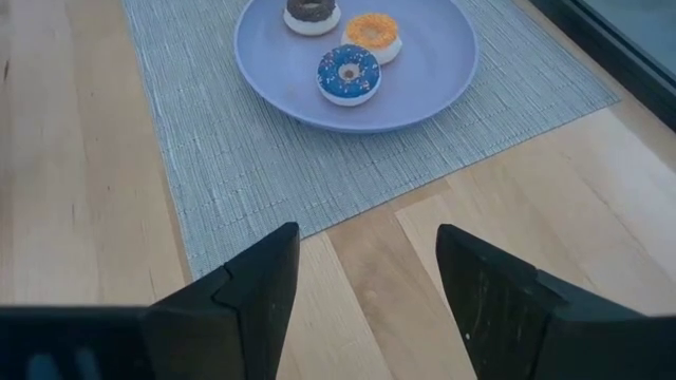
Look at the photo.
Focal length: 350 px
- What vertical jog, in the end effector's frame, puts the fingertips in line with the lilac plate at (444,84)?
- 3.8 centimeters up
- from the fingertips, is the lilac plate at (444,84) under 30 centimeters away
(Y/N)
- Y
